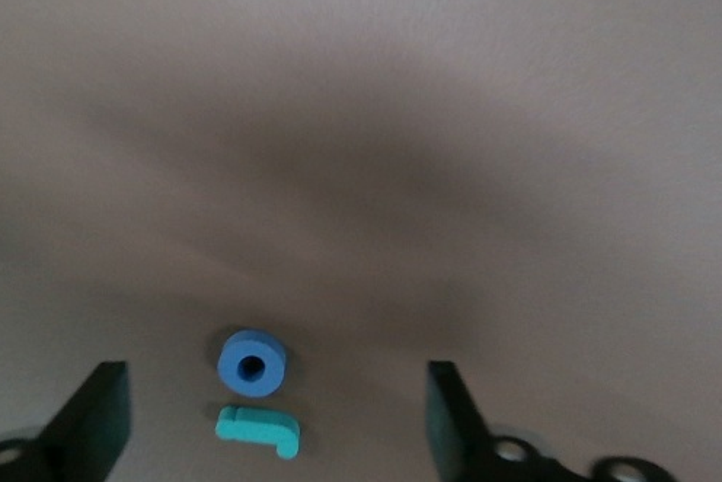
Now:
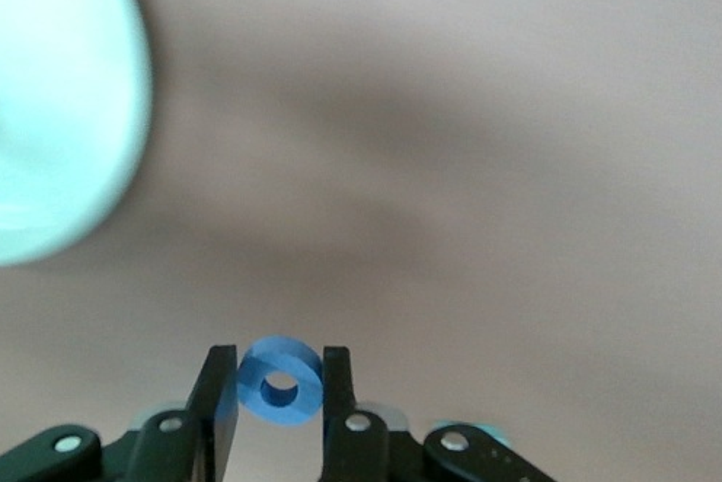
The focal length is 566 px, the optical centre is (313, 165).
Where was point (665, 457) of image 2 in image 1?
hidden
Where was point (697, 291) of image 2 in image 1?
[554, 232]
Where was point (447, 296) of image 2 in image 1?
[228, 232]
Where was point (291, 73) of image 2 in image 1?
out of view
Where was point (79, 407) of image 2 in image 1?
out of view
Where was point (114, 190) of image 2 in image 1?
out of view
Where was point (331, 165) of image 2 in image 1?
[64, 37]
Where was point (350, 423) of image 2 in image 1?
on the gripper
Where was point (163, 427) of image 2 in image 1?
on the gripper
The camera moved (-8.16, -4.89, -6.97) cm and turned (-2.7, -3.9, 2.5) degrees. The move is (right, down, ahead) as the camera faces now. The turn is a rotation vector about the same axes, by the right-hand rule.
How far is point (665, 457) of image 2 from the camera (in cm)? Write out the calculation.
Same point in image 1: hidden, so can't triangulate
Depth ≈ 29.1 cm
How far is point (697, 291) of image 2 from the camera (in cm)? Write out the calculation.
Same point in image 1: (554, 232)
Lens distortion: small
Without the rotation = (554, 232) rotated by (2.7, 3.9, -2.5) degrees = (602, 195)
Parallax in y = 195 - 291 = -96 px
Pixels from centre = 195 - 165 = 30 px
Depth = (focal length · move down - pixels from centre · move ahead) / parallax = (566 · (-4.89) - 30 · (-6.97)) / (-96) = (-2767.74 - (-209.1)) / (-96) = -2558.64 / (-96) = 26.7 cm
